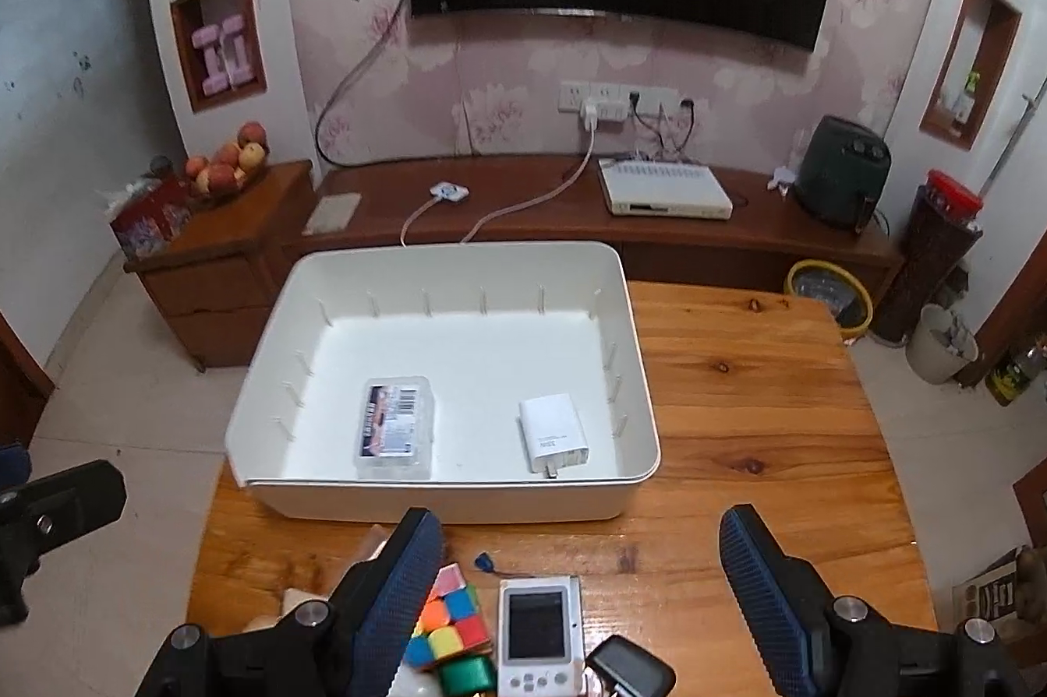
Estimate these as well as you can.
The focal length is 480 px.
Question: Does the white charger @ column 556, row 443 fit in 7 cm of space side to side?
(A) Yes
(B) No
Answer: A

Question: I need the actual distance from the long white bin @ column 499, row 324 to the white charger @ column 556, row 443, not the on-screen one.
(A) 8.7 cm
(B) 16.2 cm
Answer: B

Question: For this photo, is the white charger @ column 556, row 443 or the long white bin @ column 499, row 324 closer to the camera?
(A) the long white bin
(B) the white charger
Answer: B

